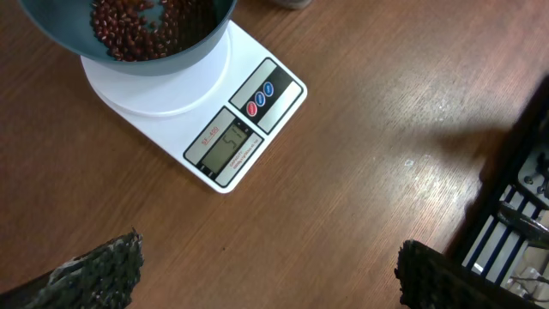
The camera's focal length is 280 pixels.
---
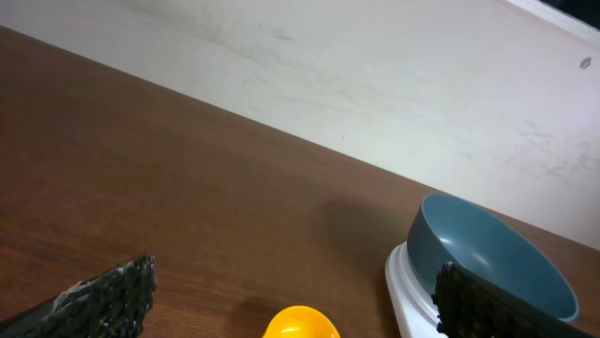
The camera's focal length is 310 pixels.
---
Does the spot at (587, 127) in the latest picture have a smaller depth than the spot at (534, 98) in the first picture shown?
no
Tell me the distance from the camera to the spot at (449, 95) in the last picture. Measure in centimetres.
58.5 cm
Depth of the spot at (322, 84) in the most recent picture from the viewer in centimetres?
58.2 cm
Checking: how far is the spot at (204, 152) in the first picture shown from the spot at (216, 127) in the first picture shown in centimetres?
2.9 cm
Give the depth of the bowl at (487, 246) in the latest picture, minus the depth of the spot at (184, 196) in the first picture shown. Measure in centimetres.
9.6 cm
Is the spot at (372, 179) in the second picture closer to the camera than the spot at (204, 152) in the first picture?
no
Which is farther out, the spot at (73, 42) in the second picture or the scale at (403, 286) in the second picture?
the spot at (73, 42) in the second picture
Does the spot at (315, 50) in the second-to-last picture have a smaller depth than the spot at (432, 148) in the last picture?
yes
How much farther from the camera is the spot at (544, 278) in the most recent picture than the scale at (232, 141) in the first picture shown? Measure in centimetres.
4.5 cm
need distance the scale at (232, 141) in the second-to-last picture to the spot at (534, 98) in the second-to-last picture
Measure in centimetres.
41.6 cm
